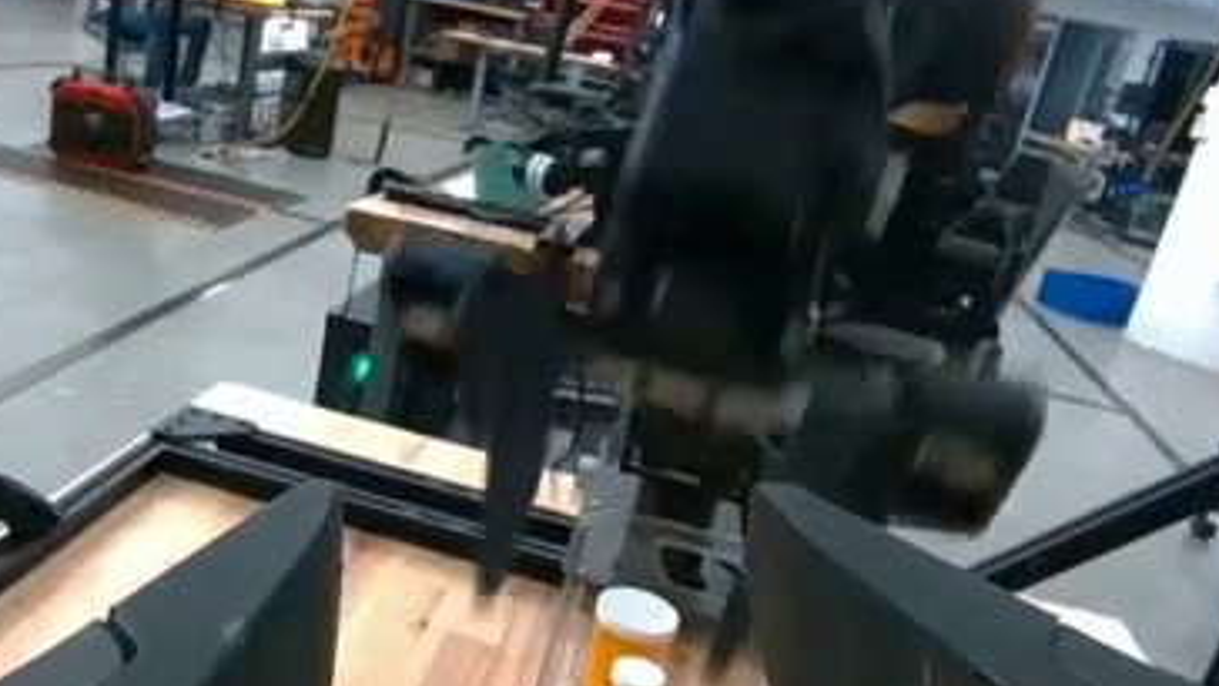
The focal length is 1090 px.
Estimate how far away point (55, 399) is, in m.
3.037
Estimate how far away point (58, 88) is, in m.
5.499
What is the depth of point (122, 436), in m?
2.886
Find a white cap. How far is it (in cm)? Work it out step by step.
Position in the image: (634, 610)
Edge pixels: (596, 601), (679, 628)
Size in pixels = sqrt((679 - 596)^2 + (628 - 601)^2) = 87 px
Real size ≈ 4.7 cm
Depth = focal length * real size / size in pixels = 1090 * 4.7 / 87 = 58.9 cm
